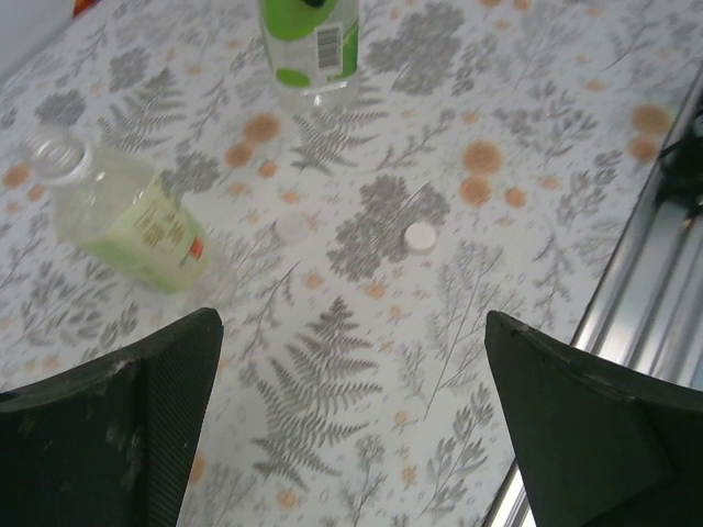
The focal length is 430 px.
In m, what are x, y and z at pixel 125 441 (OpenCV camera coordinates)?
(-0.043, 0.034, 0.082)

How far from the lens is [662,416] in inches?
2.53

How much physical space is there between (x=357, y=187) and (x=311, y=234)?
0.225 ft

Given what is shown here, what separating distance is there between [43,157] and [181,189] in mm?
242

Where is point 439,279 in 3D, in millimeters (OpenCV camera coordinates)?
(84, 14, 391)

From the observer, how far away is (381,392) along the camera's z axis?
35.7cm

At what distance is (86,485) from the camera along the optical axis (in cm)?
7.1

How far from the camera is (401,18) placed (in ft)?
1.72

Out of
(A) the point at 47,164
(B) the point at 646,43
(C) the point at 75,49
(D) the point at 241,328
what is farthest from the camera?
(C) the point at 75,49

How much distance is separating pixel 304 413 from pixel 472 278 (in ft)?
0.62

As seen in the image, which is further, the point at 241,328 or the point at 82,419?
the point at 241,328

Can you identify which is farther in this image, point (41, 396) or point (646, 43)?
point (646, 43)

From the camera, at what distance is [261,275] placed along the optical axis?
40.5 cm

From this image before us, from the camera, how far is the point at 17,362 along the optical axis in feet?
1.28

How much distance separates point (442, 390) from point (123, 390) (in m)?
0.31

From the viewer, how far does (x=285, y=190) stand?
1.442 ft

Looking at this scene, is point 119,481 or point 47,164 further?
point 47,164

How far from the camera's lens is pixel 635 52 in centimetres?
47.7

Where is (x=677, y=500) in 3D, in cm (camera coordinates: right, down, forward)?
(4.9, 3.5, 6.3)

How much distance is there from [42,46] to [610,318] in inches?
29.13

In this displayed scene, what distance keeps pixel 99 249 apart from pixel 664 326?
1.416 feet

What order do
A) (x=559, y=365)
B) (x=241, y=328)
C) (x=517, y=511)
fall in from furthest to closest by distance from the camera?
(x=241, y=328), (x=517, y=511), (x=559, y=365)

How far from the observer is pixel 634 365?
0.35 metres
